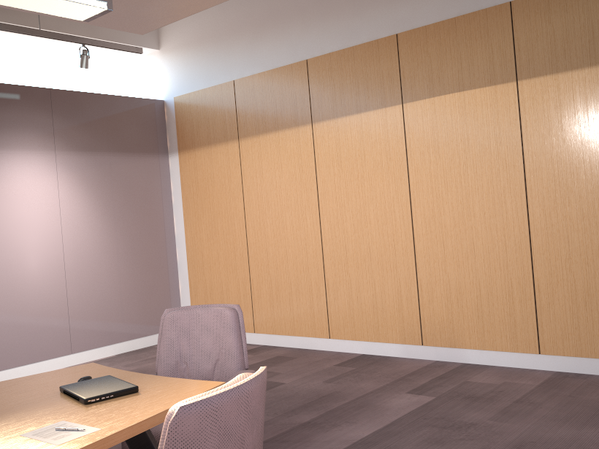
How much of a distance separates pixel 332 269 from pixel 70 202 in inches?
118

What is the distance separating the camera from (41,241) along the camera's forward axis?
6869mm

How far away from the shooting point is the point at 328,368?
19.7ft

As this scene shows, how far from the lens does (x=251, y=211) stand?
24.1 ft

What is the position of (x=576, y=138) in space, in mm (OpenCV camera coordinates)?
(2158, -671, 5044)

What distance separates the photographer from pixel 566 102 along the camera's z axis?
200 inches

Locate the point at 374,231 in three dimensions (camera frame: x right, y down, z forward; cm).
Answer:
(73, 6, 630)

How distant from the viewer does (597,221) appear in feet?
16.3

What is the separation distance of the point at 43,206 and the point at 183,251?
6.13 ft

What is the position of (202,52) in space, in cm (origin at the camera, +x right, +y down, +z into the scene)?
(-116, -205, 772)

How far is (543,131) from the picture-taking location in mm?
5203

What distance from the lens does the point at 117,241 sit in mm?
7589

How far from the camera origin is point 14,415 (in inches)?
97.9

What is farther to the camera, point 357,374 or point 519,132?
point 357,374

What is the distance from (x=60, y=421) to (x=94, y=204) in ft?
17.5

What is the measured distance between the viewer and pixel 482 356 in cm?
567

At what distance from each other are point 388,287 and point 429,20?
2492mm

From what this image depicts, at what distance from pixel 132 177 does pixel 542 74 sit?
4.79 m

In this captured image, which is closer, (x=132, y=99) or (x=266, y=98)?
(x=266, y=98)

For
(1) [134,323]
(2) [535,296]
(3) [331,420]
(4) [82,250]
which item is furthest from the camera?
(1) [134,323]

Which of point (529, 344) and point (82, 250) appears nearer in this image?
point (529, 344)

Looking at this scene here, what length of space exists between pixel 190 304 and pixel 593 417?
5161 mm

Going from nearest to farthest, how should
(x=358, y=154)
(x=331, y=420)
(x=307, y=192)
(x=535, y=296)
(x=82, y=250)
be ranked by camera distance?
(x=331, y=420) < (x=535, y=296) < (x=358, y=154) < (x=307, y=192) < (x=82, y=250)
